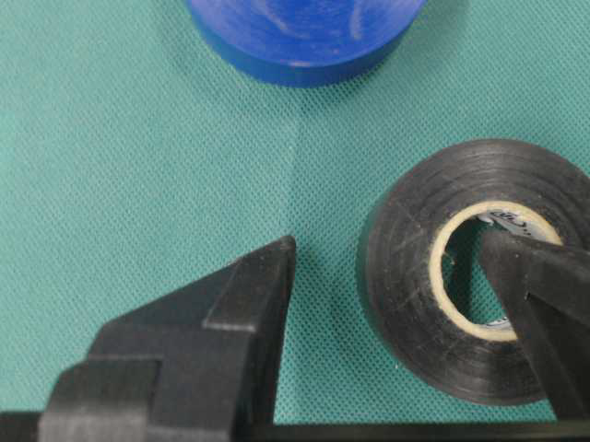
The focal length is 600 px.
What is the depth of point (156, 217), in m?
0.171
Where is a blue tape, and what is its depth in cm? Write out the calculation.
Pixel: (304, 43)
Endpoints: (208, 43), (398, 43)
Span in pixels = 398 - 208 = 190 px
Real span ~ 5.2 cm
Depth = focal length * real span / span in pixels = 600 * 5.2 / 190 = 16.4 cm
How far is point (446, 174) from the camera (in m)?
0.156
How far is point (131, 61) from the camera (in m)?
0.174
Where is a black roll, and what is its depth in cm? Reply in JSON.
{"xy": [514, 184], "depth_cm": 15.6}
